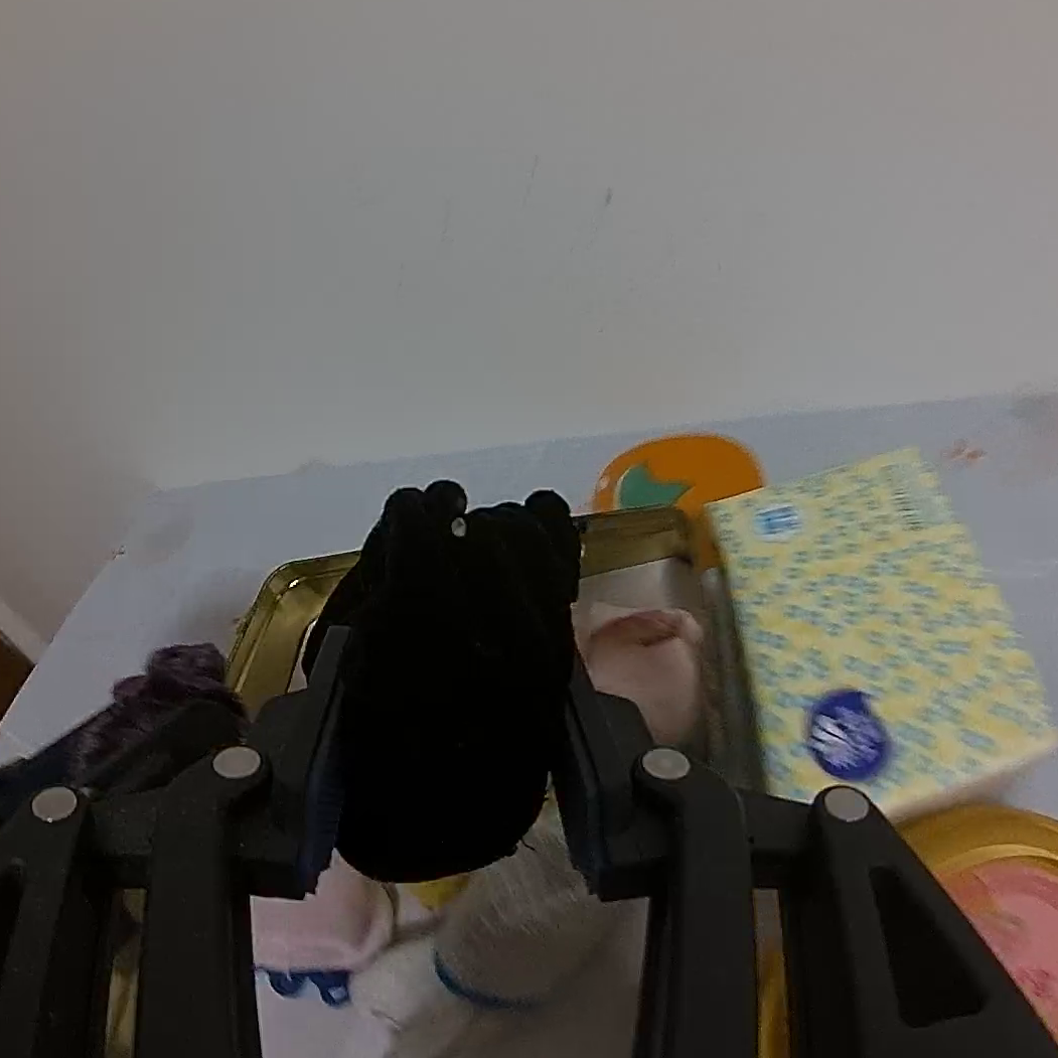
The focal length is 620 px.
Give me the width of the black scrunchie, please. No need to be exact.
4 centimetres.
